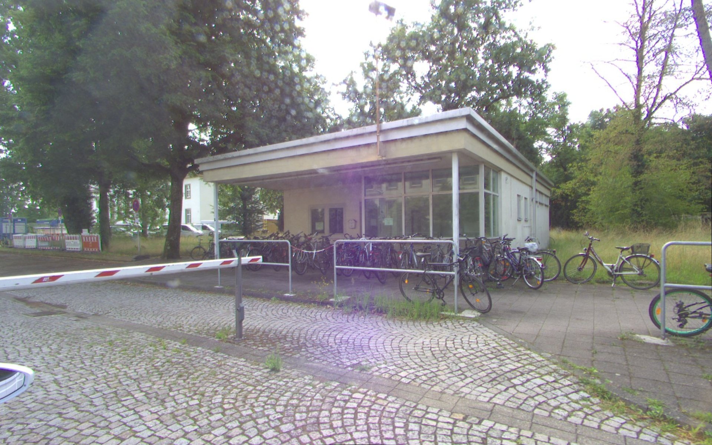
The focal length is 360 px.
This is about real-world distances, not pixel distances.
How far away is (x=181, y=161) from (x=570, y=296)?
16493 millimetres

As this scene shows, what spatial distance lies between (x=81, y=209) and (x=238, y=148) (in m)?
25.0

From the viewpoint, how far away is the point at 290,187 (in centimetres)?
1514

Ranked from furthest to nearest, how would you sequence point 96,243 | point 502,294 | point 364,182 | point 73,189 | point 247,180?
point 73,189
point 96,243
point 247,180
point 364,182
point 502,294

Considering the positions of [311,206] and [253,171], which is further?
[311,206]

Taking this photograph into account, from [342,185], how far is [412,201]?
9.46ft

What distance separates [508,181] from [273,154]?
7.73m

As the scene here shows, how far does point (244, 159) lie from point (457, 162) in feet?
23.0

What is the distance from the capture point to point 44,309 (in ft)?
26.8

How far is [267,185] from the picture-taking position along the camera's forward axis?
14369 mm

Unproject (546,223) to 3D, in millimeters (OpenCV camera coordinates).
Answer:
(10996, -302, 21028)

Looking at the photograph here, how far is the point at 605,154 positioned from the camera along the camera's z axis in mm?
20877

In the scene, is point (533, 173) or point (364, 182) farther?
point (533, 173)

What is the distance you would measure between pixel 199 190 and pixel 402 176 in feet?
169

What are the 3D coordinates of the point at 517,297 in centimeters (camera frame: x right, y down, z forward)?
(314, 127, 708)

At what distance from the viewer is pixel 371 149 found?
9.36m

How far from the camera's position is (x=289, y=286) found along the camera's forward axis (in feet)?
29.2

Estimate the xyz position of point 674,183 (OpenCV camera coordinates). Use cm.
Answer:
(1784, -247, 2041)

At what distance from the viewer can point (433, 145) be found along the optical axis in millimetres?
8431

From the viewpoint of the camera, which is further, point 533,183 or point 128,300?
point 533,183

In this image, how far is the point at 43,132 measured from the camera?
14.6m

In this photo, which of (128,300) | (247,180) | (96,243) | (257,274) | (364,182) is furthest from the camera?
(96,243)

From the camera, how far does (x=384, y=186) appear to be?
37.7ft
